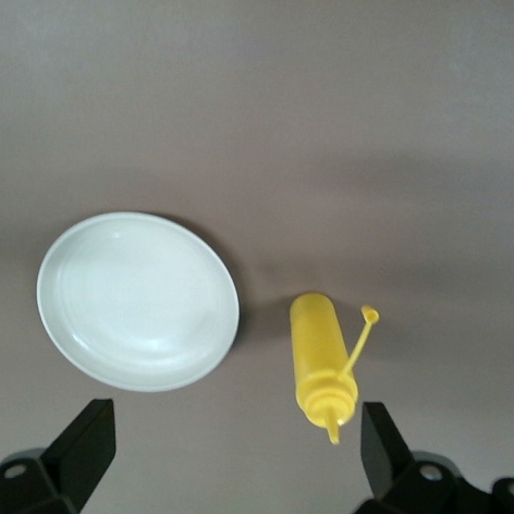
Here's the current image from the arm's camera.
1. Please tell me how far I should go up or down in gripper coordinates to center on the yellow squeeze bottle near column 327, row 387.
In the gripper frame, the vertical correction needed to align with the yellow squeeze bottle near column 327, row 387 is 2.1 in down.
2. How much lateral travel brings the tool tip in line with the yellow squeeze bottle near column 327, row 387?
For the yellow squeeze bottle near column 327, row 387: 2.1 in to the right.
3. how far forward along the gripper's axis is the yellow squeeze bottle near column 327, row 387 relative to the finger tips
That'd be 5.7 in.
